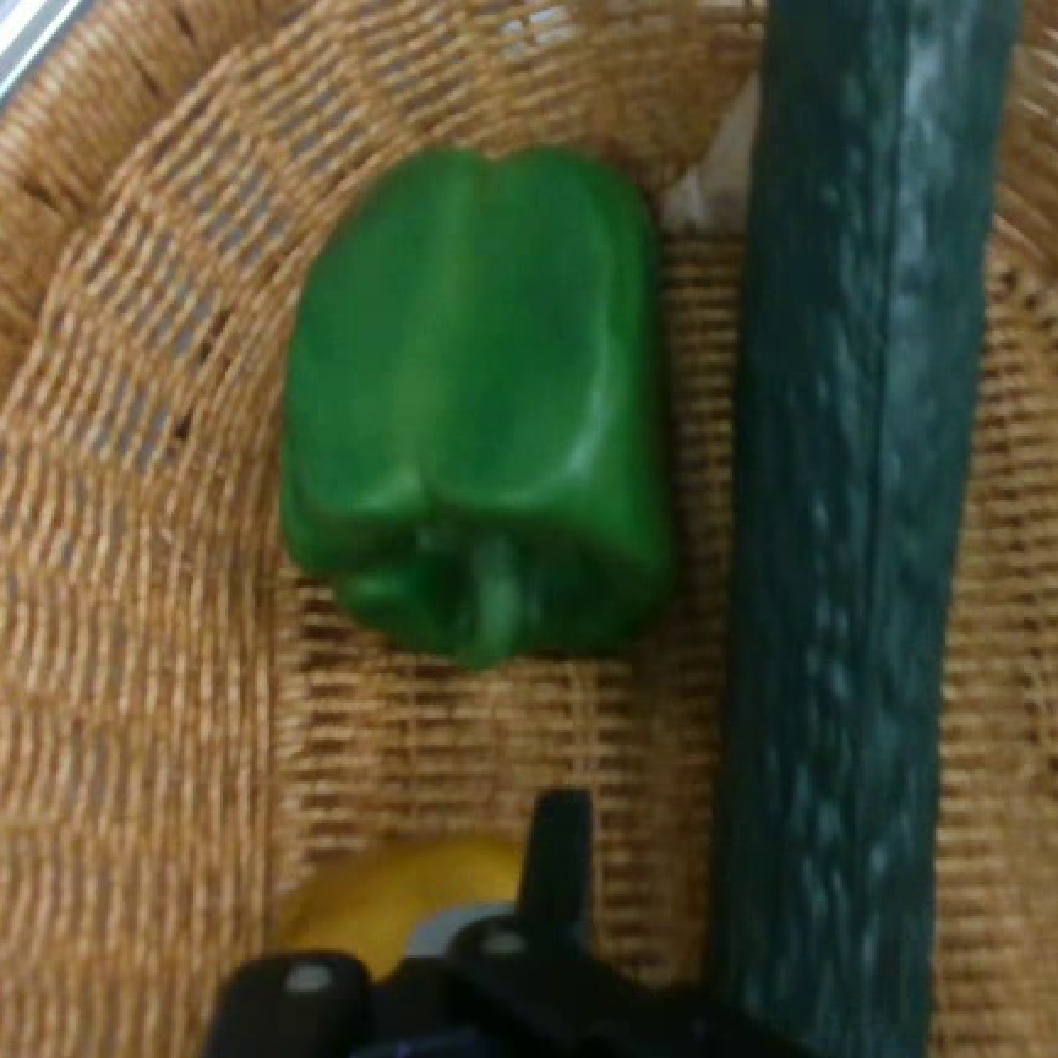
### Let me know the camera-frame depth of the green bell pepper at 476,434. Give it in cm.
Looks like 23.0 centimeters.

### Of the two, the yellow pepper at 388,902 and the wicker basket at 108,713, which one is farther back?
It would be the wicker basket.

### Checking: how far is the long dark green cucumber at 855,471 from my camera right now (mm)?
Roughly 214 millimeters from the viewpoint.

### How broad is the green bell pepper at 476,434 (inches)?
2.4 inches

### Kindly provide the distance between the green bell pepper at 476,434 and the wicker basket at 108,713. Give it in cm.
approx 9.3 centimeters

